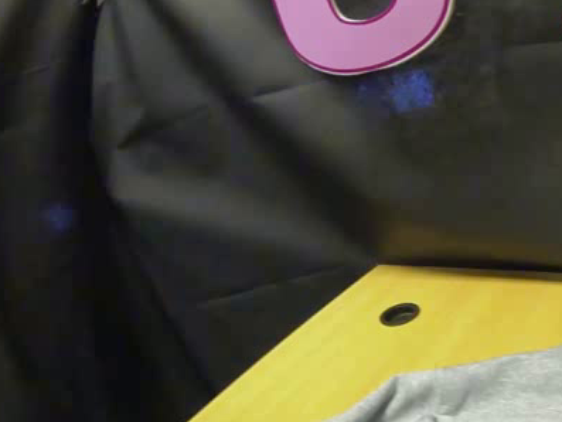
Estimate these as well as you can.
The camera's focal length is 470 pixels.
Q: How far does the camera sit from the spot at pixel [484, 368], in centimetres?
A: 36.6 centimetres, roughly.
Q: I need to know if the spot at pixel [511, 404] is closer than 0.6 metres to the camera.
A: yep
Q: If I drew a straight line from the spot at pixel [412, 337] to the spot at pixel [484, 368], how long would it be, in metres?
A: The distance is about 0.136 metres.
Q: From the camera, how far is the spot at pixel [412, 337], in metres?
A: Approximately 0.498 metres.
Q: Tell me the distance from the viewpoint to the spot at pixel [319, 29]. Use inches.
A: I'd estimate 21.9 inches.
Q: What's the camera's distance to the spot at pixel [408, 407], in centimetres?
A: 37.6 centimetres.
